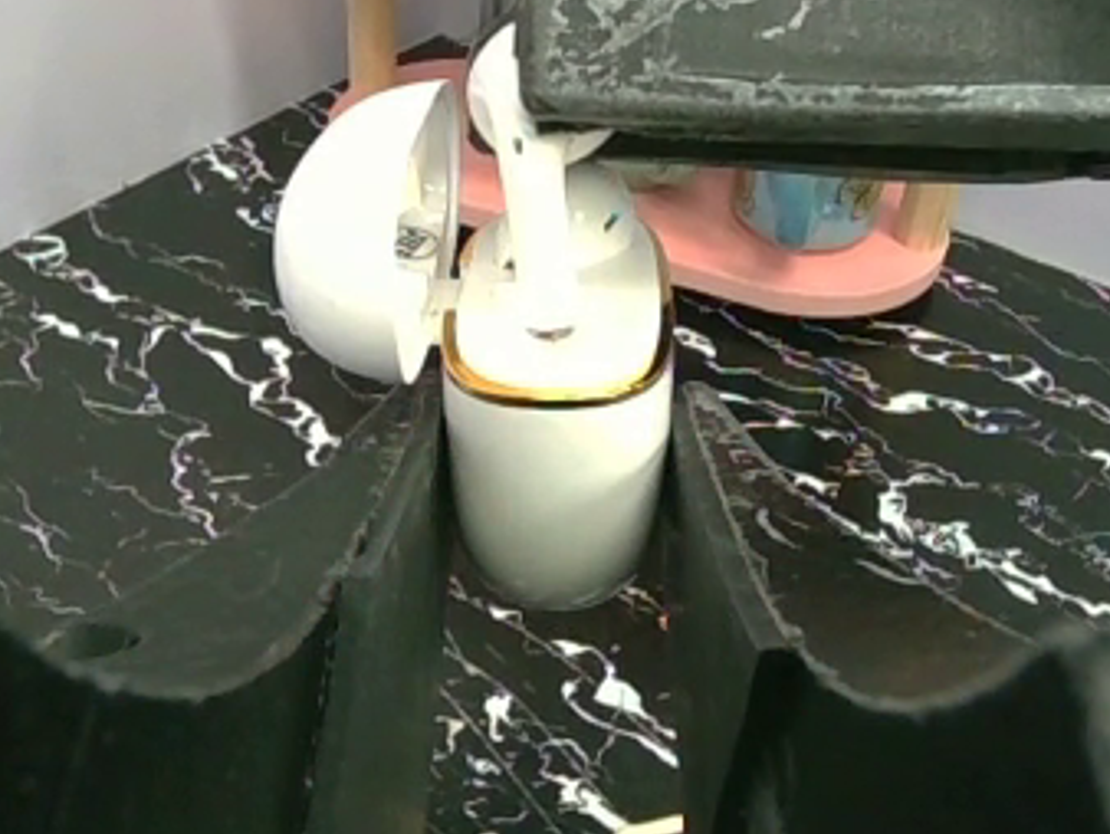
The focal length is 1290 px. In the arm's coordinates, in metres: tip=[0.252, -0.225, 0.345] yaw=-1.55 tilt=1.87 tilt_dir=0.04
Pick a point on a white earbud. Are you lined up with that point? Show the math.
White earbud: at (533, 155)
Where the gripper would land if lowered straight down: (553, 414)
Offset right in the picture ≈ -0.003 m
Offset up in the picture ≈ -0.010 m (as if seen from straight overhead; perspective puts the point's pixel above the landing spot)
Picture right, in the arm's axes = (cos(yaw), sin(yaw)) = (cos(-1.55), sin(-1.55)) = (0.021, -1.000)
Picture up, in the arm's axes = (-sin(yaw), cos(yaw)) = (1.000, 0.021)
Move = offset right × picture right + offset up × picture up = -0.003 × (0.021, -1.000) + (-0.010) × (1.000, 0.021) = (-0.010, 0.003) m
Goal = tip + move = (0.252, -0.225) + (-0.010, 0.003) = (0.242, -0.222) m
Length of the move = √((-0.010)² + 0.003²) = 0.010 m
Lined up (within 0.02 m)? 0.010 < 0.02, so yes
